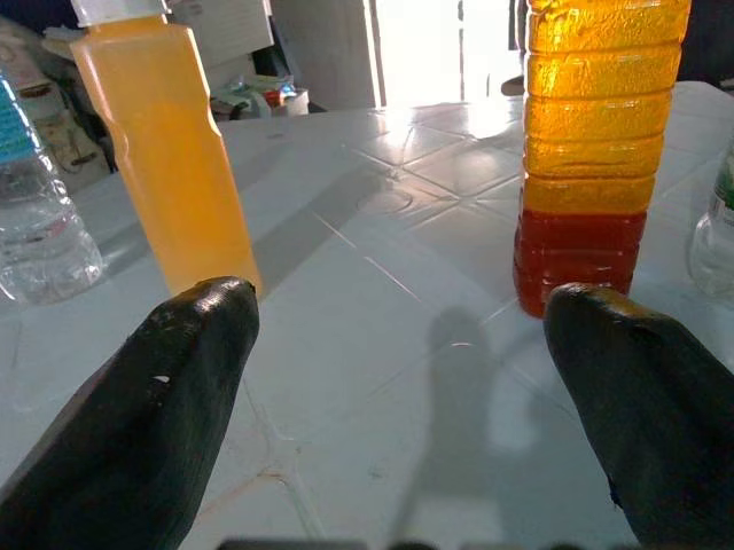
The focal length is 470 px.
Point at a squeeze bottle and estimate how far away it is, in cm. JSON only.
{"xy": [161, 149], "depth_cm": 21.6}
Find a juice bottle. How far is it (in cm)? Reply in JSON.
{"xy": [596, 149], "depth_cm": 19.8}
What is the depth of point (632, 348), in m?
0.070
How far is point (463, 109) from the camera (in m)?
0.665
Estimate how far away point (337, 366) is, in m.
0.230
